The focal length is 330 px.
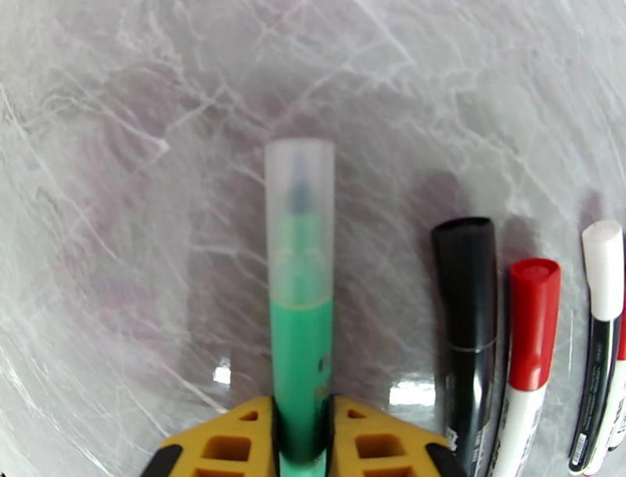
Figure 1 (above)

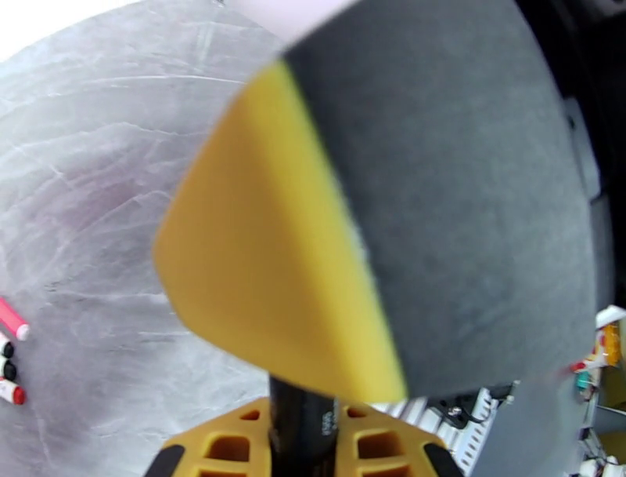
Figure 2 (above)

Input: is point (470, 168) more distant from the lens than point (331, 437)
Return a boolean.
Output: false
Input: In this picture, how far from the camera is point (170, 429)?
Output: 20.2cm
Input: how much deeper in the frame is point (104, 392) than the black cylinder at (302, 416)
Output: 13.6cm
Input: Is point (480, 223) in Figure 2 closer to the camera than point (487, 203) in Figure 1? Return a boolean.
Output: true
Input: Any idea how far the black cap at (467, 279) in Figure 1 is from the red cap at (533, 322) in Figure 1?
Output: 2.8cm
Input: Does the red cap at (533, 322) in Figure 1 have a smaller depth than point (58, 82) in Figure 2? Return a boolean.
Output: true
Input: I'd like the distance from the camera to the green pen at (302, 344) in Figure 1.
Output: 7.6cm
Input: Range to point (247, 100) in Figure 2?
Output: 2.5cm
